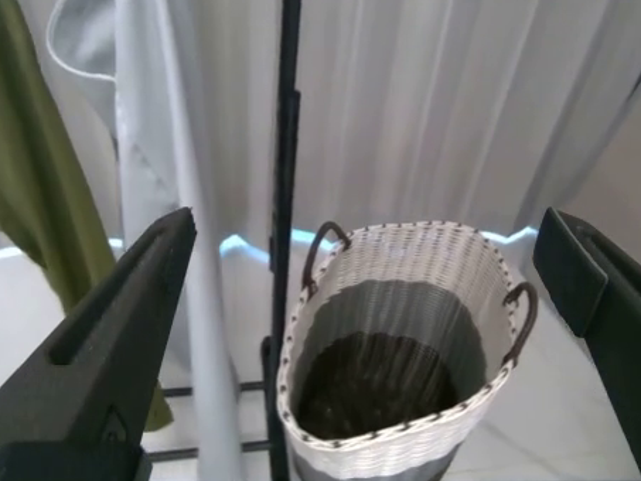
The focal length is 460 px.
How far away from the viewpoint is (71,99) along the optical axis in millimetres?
1108

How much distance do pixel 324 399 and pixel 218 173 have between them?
0.675 metres

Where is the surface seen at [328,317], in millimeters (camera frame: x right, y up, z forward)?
(18, -154, 916)

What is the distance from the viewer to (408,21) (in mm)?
1097

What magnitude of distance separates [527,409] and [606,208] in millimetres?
605

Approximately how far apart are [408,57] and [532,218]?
0.815 m

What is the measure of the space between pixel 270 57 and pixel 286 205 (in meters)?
0.601

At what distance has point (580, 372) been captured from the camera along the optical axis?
122.6 centimetres

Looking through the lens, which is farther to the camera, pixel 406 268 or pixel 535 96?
pixel 535 96

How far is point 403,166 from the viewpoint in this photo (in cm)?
137.8

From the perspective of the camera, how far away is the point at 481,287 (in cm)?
86.1

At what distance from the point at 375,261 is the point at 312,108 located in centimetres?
51.5

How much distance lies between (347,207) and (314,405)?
2.147ft

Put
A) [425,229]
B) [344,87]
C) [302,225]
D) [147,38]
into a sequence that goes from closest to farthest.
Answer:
[147,38] < [425,229] < [344,87] < [302,225]

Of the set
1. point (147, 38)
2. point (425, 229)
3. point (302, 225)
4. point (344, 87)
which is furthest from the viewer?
point (302, 225)

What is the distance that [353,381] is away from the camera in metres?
1.064

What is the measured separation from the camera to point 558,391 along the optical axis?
116.7 centimetres

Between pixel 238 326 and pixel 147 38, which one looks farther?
pixel 238 326

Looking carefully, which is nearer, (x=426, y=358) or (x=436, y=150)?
(x=426, y=358)

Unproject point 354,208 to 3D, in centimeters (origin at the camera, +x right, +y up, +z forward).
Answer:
(11.0, 10.3, 146.6)

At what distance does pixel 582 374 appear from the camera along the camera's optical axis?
1.221 meters

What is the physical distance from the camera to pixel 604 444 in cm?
107.0

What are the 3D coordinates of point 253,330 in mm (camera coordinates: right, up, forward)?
(-178, -241, 1232)
